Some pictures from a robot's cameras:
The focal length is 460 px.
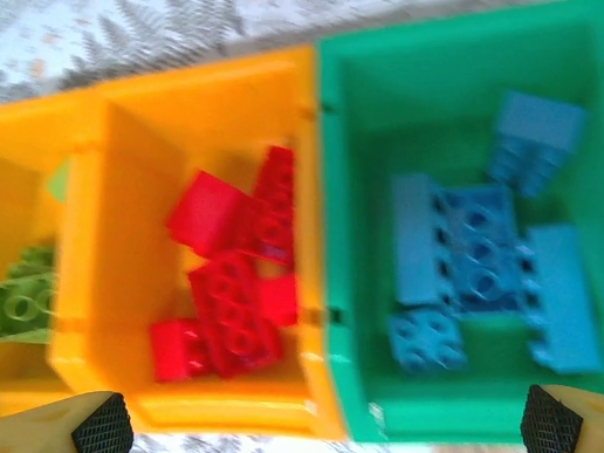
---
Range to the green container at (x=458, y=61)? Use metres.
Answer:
0.205 m
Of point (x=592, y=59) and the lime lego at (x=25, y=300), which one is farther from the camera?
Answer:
The lime lego at (x=25, y=300)
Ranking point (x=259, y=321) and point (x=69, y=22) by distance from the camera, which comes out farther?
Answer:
Point (x=69, y=22)
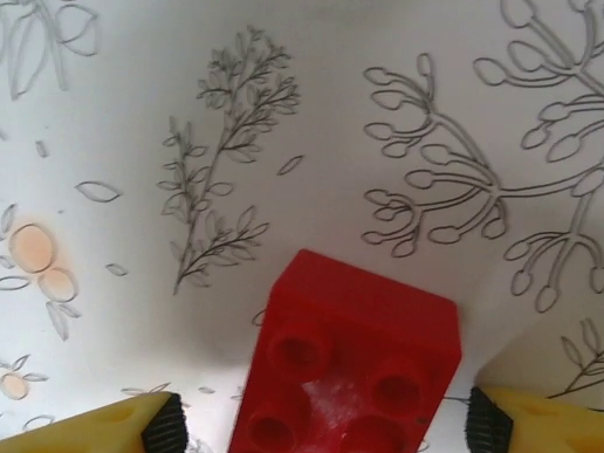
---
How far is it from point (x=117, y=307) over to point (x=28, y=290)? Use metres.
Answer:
0.024 m
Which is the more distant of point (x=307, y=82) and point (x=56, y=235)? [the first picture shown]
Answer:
Point (x=56, y=235)
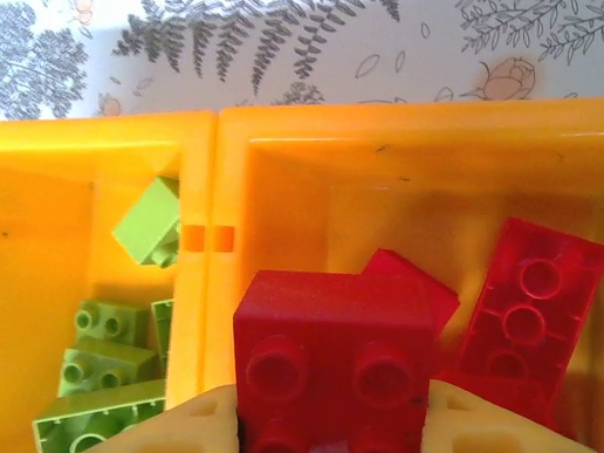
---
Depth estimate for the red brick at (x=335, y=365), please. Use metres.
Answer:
0.069 m
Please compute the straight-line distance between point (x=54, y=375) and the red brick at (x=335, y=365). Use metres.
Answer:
0.189 m
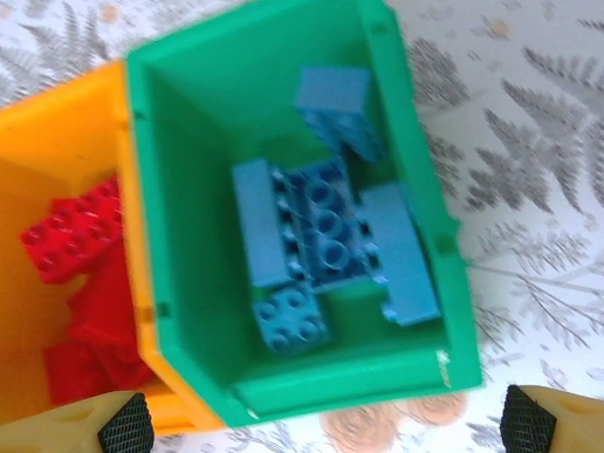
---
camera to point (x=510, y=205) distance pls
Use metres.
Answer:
0.223 m
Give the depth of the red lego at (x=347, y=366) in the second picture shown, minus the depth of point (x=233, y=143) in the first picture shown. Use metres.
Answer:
-0.214 m
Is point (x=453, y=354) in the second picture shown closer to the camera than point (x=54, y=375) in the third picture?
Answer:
Yes
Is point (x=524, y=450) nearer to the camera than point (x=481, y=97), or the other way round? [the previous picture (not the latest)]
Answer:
Point (x=524, y=450)
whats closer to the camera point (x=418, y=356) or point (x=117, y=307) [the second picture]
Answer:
Point (x=418, y=356)
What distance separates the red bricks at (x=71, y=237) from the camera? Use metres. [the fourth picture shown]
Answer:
0.246 m
